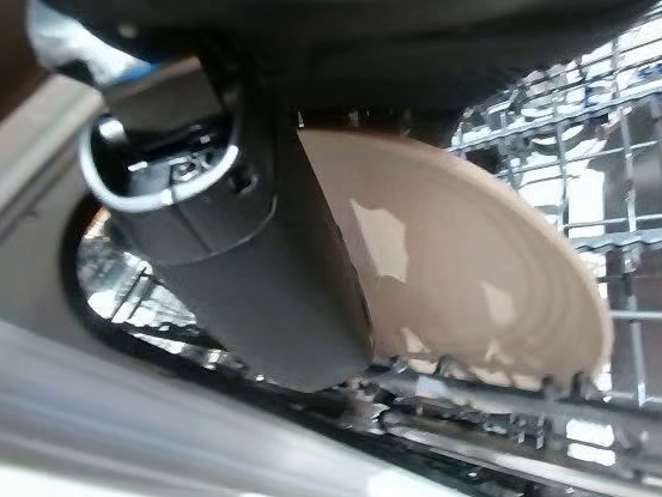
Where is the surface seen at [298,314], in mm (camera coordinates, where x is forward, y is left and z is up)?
(74, 7, -13)

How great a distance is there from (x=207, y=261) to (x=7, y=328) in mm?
66

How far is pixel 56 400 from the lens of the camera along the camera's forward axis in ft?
0.299

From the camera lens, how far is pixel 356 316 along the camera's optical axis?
87 millimetres

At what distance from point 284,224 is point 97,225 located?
0.222ft

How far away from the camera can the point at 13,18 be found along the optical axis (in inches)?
3.70

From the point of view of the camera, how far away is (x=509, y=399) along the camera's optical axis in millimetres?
164

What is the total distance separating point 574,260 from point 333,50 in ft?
0.390

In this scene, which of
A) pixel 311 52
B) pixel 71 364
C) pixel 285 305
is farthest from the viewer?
pixel 71 364

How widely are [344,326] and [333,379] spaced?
0.021 m

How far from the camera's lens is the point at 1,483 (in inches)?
3.03

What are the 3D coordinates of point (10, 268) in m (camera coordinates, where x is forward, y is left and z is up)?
(0.090, 0.077, -0.005)

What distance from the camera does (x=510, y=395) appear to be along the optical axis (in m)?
0.164

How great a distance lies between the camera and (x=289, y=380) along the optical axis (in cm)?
9.0

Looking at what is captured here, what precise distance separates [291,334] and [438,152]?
2.36 inches

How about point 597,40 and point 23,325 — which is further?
point 23,325

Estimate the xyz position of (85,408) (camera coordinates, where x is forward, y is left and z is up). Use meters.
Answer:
(0.095, 0.063, -0.041)

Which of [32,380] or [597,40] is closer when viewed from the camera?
[597,40]

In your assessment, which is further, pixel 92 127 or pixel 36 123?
pixel 36 123

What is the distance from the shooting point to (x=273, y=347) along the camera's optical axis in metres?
0.077

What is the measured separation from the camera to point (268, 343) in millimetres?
76

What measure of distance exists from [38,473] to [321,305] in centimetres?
7.5

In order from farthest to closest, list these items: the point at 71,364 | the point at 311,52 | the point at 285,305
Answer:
1. the point at 71,364
2. the point at 285,305
3. the point at 311,52
